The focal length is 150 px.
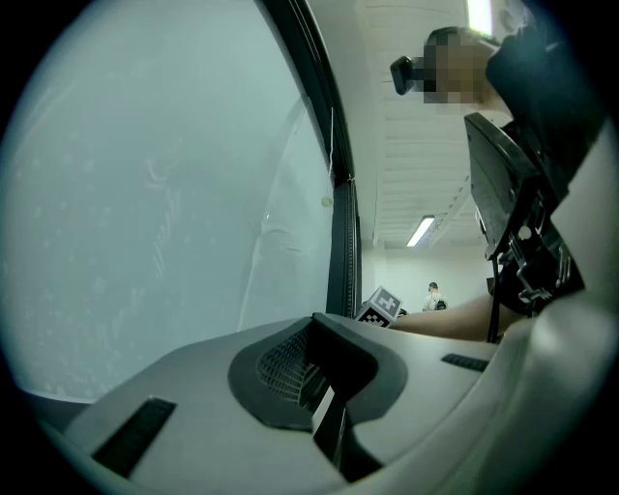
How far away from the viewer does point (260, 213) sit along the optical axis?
0.18 metres

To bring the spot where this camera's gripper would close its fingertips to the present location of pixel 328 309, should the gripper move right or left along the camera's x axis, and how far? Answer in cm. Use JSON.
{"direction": "right", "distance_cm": 5.1}

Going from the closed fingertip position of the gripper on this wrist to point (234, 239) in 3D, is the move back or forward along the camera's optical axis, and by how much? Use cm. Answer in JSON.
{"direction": "forward", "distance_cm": 3.1}

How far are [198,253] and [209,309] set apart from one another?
1.97 inches

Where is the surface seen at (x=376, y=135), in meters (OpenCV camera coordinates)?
(0.658, -1.123, 1.178)

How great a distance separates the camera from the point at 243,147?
0.480 ft

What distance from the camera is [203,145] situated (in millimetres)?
99

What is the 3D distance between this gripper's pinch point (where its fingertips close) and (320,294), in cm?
32.2

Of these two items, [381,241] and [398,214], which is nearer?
[398,214]

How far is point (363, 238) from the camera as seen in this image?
3056 millimetres

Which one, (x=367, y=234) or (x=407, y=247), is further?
(x=407, y=247)

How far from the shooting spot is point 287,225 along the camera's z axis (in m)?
0.25

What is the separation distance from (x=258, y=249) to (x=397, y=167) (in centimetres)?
217.7

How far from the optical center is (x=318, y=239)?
0.42 m

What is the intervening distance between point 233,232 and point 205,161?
0.07 m

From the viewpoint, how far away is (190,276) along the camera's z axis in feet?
0.31

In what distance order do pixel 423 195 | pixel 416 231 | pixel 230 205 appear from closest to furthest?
pixel 230 205, pixel 423 195, pixel 416 231

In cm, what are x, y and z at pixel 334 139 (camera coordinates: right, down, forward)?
(9.4, -43.8, 50.8)

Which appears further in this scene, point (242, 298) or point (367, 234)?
point (367, 234)

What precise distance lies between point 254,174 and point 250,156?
0.03 meters

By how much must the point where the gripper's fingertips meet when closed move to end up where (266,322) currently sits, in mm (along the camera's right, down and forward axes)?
(-69, 49, 72)

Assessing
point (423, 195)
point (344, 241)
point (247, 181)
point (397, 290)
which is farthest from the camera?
point (397, 290)

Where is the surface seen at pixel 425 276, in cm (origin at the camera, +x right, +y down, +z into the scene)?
(279.9, 69.9, 301.8)

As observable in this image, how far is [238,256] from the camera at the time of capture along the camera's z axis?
14.6 centimetres

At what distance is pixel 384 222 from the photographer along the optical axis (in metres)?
2.77

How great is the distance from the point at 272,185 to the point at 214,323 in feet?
0.63

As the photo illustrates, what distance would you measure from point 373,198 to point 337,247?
1794 millimetres
